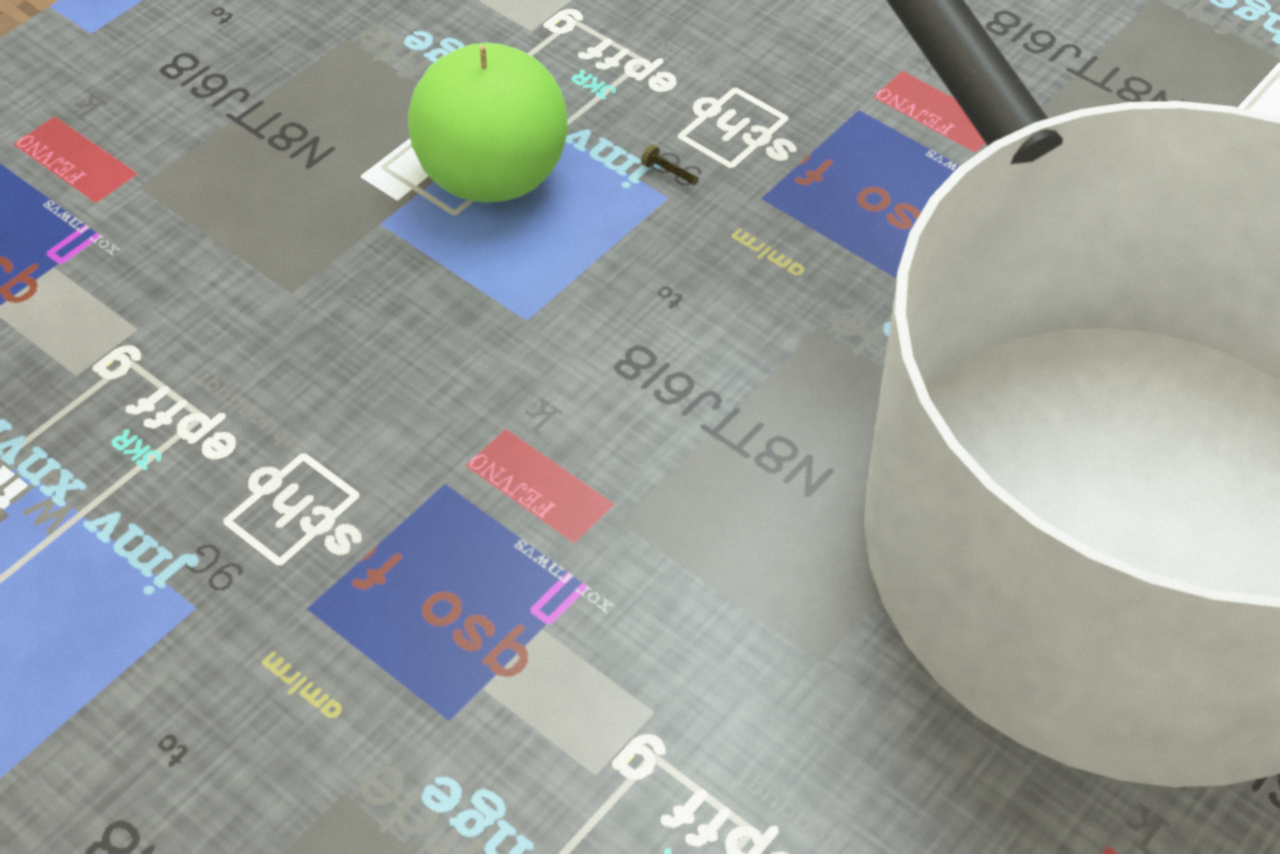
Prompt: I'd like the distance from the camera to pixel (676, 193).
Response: 75.2 centimetres.

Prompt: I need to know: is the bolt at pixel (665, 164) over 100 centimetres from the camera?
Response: No.

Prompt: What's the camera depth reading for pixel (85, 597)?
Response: 63.1 centimetres.

